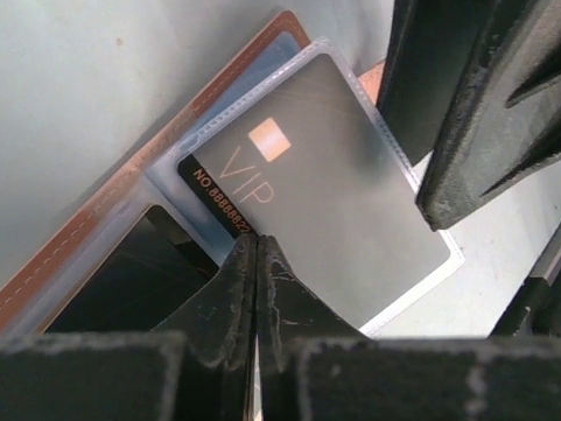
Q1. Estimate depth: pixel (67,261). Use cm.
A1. Looks like 12.2cm.

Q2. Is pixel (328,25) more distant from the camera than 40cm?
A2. no

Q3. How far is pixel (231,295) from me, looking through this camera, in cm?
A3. 9.7cm.

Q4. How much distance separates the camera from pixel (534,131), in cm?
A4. It's roughly 13.0cm from the lens.

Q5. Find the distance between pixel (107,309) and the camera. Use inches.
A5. Pixel (107,309) sits about 4.9in away.

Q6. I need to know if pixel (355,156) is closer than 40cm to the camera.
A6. yes

